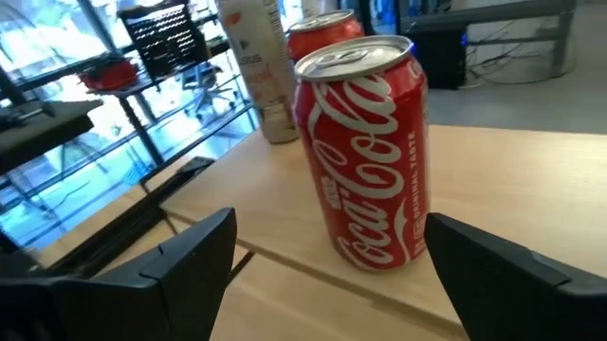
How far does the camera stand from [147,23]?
1.830m

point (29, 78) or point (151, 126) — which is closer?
point (29, 78)

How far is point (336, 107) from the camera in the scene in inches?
5.18

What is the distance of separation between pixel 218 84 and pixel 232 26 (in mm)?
3022

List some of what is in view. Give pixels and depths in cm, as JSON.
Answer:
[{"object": "Coca-Cola can", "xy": [365, 151], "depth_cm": 13.7}, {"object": "Fanta can", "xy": [322, 26], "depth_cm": 23.0}]

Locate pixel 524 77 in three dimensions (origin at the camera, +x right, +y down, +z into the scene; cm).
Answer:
(173.9, -76.5, 249.4)

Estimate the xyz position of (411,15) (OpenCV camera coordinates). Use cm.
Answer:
(95.8, -149.7, 295.6)

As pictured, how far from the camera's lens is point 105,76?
198.5 centimetres

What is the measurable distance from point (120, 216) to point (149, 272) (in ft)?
1.913

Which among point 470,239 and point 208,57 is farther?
point 208,57

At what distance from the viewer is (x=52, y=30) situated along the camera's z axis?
2.575 meters

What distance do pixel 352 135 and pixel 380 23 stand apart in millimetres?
3984

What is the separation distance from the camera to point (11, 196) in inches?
96.28

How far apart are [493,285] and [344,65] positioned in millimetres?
102

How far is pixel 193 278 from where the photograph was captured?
7.3cm

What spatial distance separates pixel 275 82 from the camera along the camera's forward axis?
1.034ft

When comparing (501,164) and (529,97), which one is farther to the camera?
(529,97)

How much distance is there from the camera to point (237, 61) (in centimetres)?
30.9
